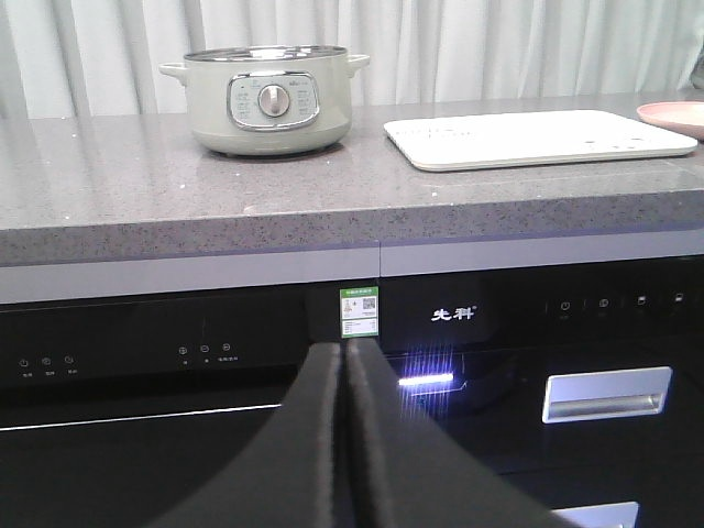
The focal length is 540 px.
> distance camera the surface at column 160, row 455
66.2 centimetres
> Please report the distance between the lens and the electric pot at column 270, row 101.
69.1 centimetres
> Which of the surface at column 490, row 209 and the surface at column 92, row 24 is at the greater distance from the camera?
The surface at column 92, row 24
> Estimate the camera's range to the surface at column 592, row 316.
63.5 centimetres
